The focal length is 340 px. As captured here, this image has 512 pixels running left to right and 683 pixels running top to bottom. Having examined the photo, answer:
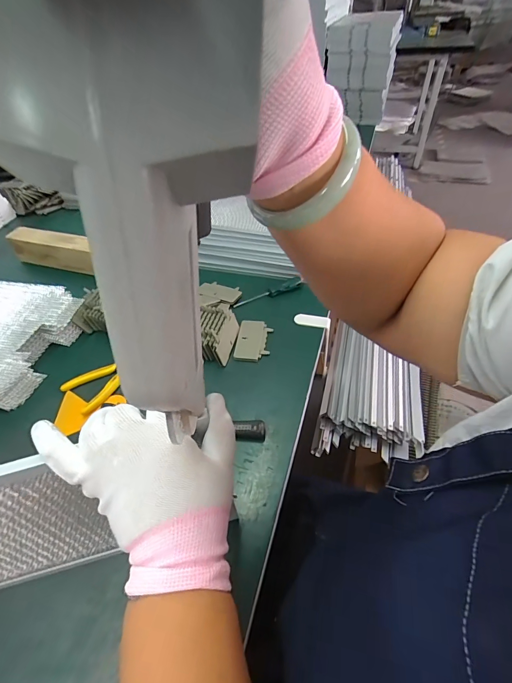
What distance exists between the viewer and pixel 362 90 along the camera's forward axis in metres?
1.200

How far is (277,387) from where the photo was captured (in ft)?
1.700

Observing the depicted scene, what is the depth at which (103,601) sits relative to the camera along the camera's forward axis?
365 millimetres

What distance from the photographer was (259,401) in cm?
50.2

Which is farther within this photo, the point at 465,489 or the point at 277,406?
the point at 277,406

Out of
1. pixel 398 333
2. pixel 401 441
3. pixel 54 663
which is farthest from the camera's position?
pixel 401 441

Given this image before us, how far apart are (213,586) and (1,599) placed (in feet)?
1.040

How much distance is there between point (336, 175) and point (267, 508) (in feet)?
1.203

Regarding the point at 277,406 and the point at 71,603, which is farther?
the point at 277,406

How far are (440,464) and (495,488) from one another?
4.4 cm

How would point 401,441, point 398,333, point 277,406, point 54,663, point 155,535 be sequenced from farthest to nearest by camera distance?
1. point 401,441
2. point 277,406
3. point 54,663
4. point 398,333
5. point 155,535

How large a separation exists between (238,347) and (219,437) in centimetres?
31.8

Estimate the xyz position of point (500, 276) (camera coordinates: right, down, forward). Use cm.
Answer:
(15.7, -4.2, 22.0)

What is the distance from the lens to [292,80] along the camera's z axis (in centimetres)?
12.9

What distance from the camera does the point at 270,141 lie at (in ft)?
0.495

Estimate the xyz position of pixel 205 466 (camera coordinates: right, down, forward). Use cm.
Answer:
(-3.5, 8.8, 24.1)

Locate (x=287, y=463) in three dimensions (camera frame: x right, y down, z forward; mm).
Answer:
(41, 158, 444)

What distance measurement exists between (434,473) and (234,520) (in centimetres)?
25.0

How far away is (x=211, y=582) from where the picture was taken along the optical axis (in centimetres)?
20.9

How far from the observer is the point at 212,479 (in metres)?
0.239

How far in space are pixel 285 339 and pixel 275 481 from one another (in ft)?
0.783

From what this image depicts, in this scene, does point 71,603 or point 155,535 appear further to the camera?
point 71,603

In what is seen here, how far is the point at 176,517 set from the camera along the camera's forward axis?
0.218 meters
